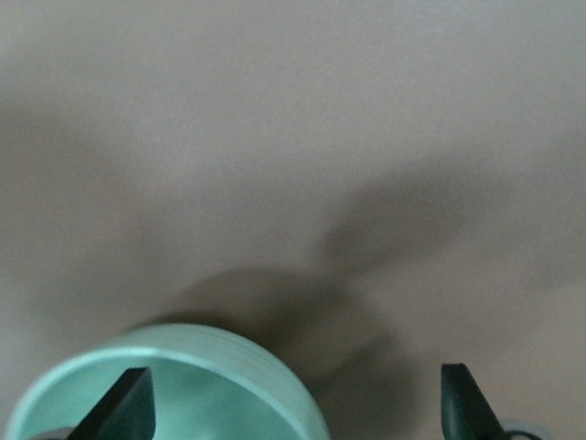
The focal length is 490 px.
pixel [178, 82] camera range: 20.3cm
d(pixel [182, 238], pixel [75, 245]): 5.3cm
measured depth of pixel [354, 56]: 18.7cm
